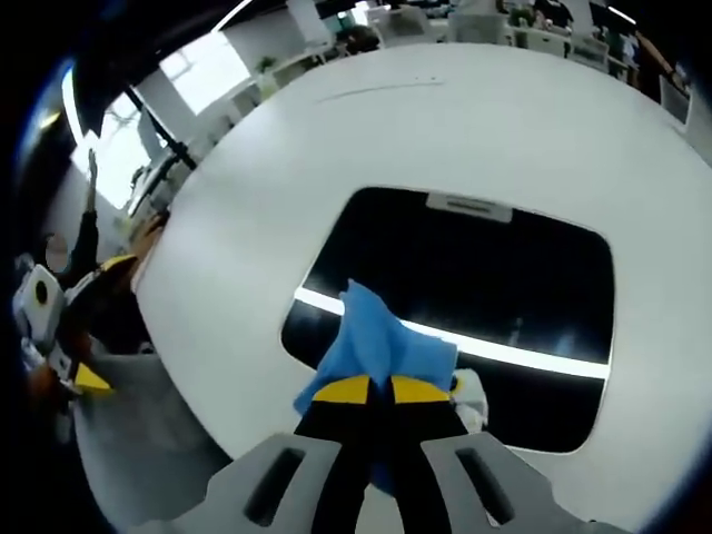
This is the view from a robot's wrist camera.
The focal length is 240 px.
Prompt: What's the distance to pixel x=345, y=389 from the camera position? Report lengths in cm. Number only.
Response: 9.3

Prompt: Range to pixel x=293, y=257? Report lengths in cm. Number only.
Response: 20.7

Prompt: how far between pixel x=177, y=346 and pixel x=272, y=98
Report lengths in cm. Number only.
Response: 91.8

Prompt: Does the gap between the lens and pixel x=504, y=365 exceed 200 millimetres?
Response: no

